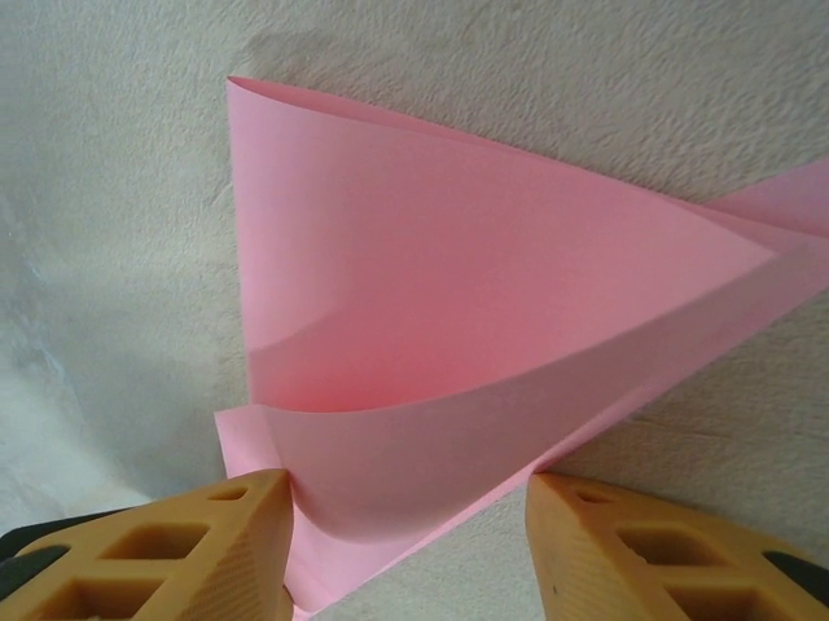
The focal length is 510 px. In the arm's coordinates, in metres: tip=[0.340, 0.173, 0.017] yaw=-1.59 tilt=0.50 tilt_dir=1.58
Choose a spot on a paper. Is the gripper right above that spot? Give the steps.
Paper: at (491, 298)
Where the gripper would land: (423, 479)
Offset right in the image ≈ 0.010 m
Offset up in the image ≈ 0.040 m
Image right, in the arm's axes = (cos(yaw), sin(yaw)) = (cos(-1.59), sin(-1.59)) = (-0.019, -1.000)
Image up, in the arm's axes = (-sin(yaw), cos(yaw)) = (1.000, -0.019)
Move = offset right × image right + offset up × image up = 0.010 × (-0.019, -1.000) + 0.040 × (1.000, -0.019) = (0.040, -0.011) m
New position = tip + move = (0.340, 0.173) + (0.040, -0.011) = (0.380, 0.162) m
Distance to move = √(0.040² + (-0.011)²) = 0.041 m
Lined up (within 0.02 m)? 0.041 ≥ 0.02, so no
